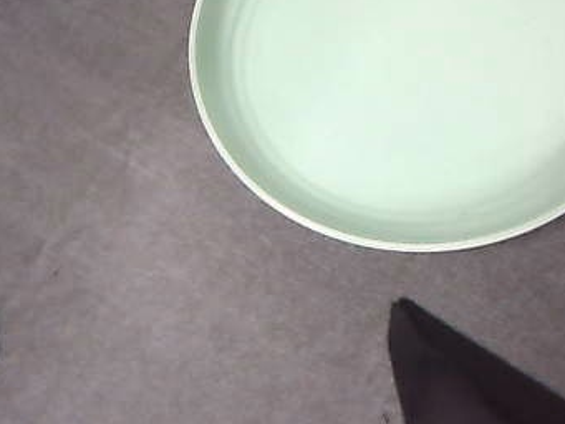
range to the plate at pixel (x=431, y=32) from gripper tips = 26.6 centimetres
